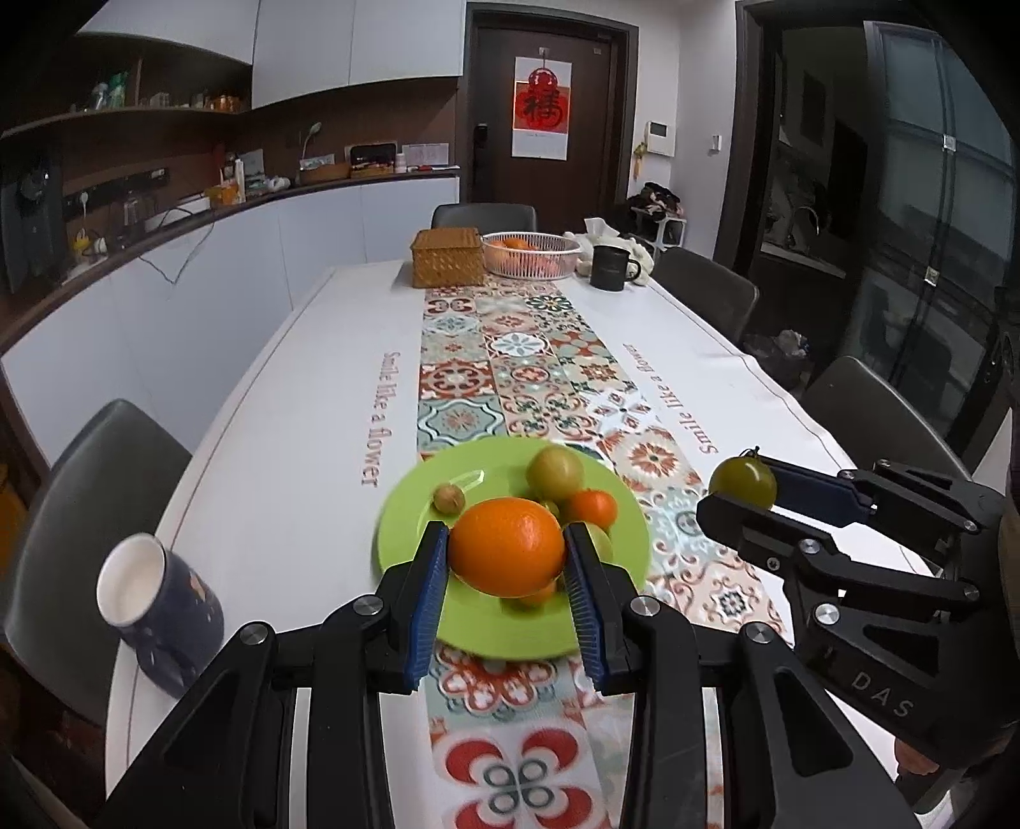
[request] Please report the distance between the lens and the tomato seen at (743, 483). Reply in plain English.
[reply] The tomato seen at (743, 483) is at a depth of 0.121 metres.
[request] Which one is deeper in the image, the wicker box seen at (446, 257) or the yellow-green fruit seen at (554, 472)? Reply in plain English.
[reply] Between the yellow-green fruit seen at (554, 472) and the wicker box seen at (446, 257), the greater distance from the camera belongs to the wicker box.
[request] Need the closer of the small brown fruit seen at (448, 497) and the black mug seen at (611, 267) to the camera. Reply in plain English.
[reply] Of the small brown fruit seen at (448, 497) and the black mug seen at (611, 267), the camera is closer to the small brown fruit.
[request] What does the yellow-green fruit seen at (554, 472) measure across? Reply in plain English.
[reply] The yellow-green fruit seen at (554, 472) is approximately 0.049 metres in width.
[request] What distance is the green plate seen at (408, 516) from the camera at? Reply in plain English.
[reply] The green plate seen at (408, 516) lies at roughly 0.311 metres from the camera.
